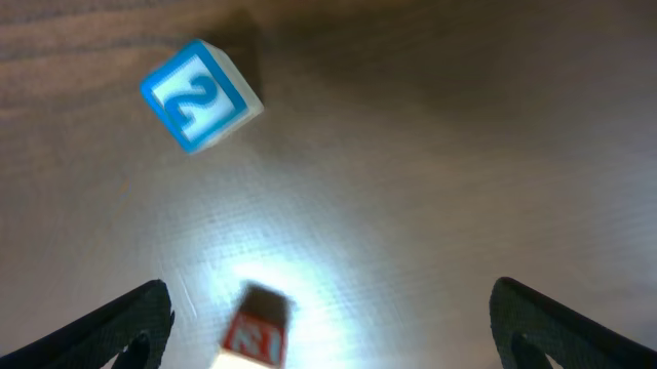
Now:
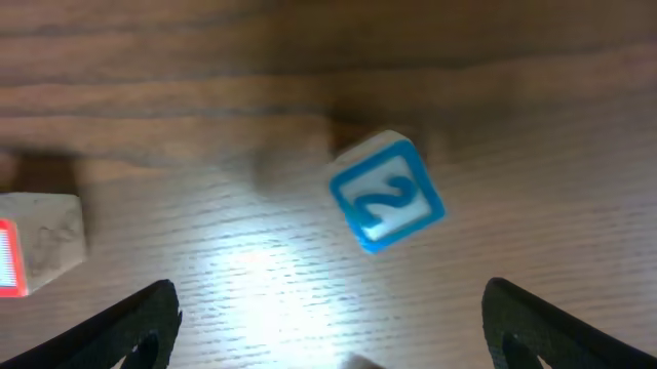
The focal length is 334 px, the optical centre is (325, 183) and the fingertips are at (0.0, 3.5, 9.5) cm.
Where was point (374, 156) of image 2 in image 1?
[174, 58]
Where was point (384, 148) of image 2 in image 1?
[181, 49]
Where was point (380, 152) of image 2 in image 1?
[178, 53]
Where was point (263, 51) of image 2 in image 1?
out of view
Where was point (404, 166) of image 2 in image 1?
[202, 65]
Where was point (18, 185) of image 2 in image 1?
out of view
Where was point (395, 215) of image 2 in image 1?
[205, 114]
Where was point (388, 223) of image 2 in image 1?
[200, 123]
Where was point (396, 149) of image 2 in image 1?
[191, 49]
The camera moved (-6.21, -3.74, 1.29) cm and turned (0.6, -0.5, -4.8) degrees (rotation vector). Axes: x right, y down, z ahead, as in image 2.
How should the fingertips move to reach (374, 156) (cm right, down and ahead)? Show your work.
Same point in image 1: (174, 58)
Lens distortion: small
Corrected for the turn = (174, 58) rotated by (-0.6, 0.5, 4.8) degrees = (189, 50)
Parallax in x = 189 − 374 = -185 px
Pixels from centre = 189 − 325 = -136 px
Depth = (focal length × move right − pixels from centre × move ahead) / parallax = (334 × (-6.21) − (-136) × 1.29) / (-185) = (-2074.14 − (-175.44)) / (-185) = -1898.7 / (-185) = 10.3 cm
Right of the camera = (x − centre x) × depth / focal length = (374 − 325) × 10.3 / 334 = 1.5 cm
Down from the camera = (y − centre y) × depth / focal length = (156 − 183) × 10.3 / 334 = -0.8 cm
From the fingertips = (right, down, depth) − fingertips = (1.5, -0.8, 10.3) − (0.0, 3.5, 9.5) = (1.5, -4.3, 0.8) cm
Would the fingertips close on that exact spot? no
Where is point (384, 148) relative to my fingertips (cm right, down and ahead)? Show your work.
Same point in image 1: (181, 49)
Lens distortion: small
Corrected for the turn = (181, 49) rotated by (-0.6, 0.5, 4.8) degrees = (197, 42)
Parallax in x = 197 − 384 = -187 px
Pixels from centre = 197 − 325 = -128 px
Depth = (focal length × move right − pixels from centre × move ahead) / parallax = (334 × (-6.21) − (-128) × 1.29) / (-187) = (-2074.14 − (-165.12)) / (-187) = -1909.02 / (-187) = 10.2 cm
Right of the camera = (x − centre x) × depth / focal length = (384 − 325) × 10.2 / 334 = 1.8 cm
Down from the camera = (y − centre y) × depth / focal length = (148 − 183) × 10.2 / 334 = -1.1 cm
From the fingertips = (right, down, depth) − fingertips = (1.8, -1.1, 10.2) − (0.0, 3.5, 9.5) = (1.8, -4.6, 0.7) cm
Would the fingertips close on that exact spot? no
